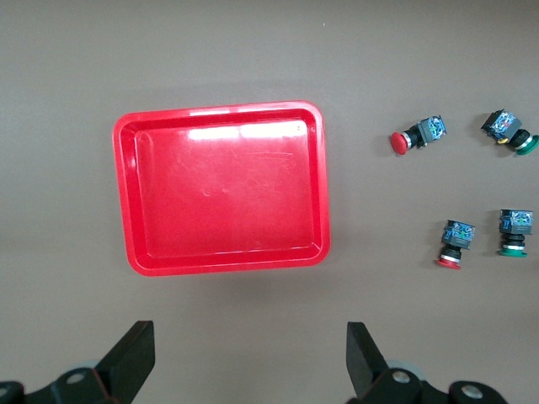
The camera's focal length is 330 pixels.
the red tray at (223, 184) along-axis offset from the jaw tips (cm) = 38.5
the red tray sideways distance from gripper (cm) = 7.1 to the left
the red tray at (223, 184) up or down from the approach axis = up
